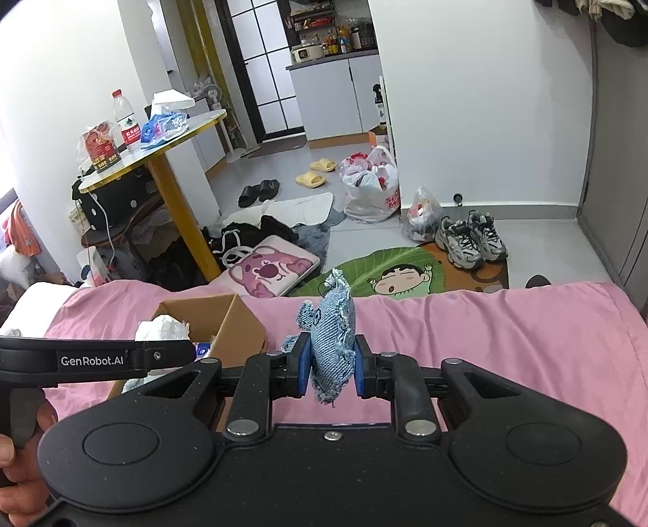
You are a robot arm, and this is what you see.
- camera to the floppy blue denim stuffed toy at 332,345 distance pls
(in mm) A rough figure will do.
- Roughly 121 mm from the viewpoint.
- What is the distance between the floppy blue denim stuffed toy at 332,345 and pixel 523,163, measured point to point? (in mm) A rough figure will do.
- Straight line: 1344 mm.
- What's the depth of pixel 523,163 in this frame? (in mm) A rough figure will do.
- 1063 mm from the camera.
